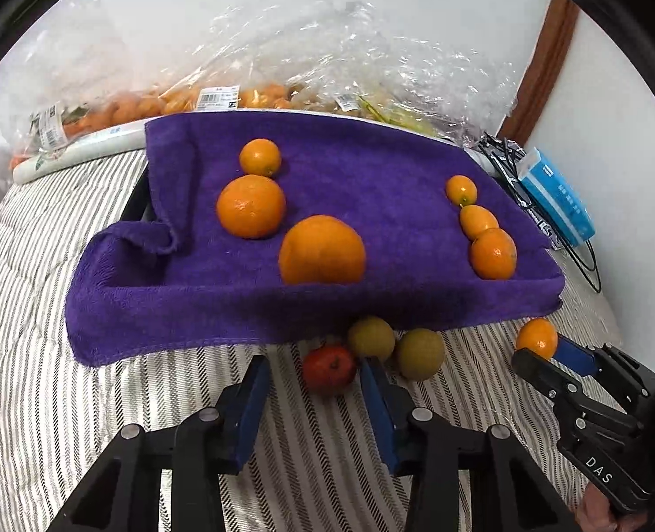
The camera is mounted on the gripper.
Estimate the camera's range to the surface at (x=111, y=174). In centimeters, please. 18.9 cm
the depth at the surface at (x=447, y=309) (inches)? 5.5 in
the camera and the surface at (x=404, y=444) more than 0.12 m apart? no
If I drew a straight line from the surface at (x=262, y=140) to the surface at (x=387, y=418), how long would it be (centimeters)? 20.0 cm
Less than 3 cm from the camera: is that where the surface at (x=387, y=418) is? no
